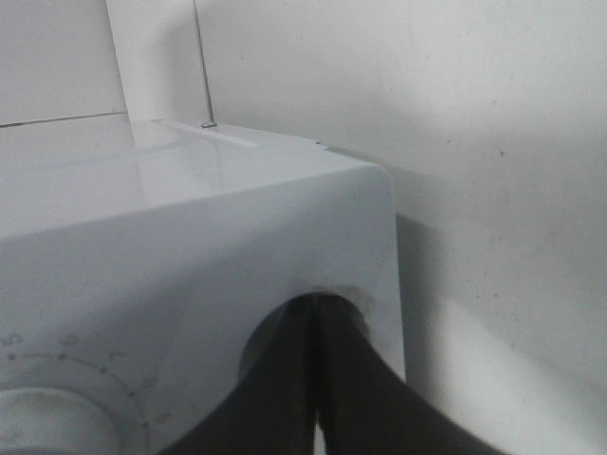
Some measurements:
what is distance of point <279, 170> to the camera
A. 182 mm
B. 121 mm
B
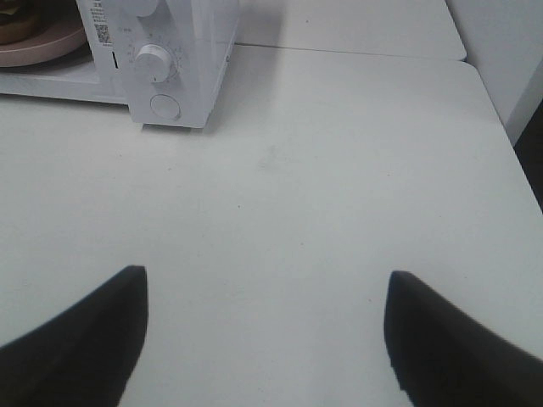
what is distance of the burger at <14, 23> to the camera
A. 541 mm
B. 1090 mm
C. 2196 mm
A
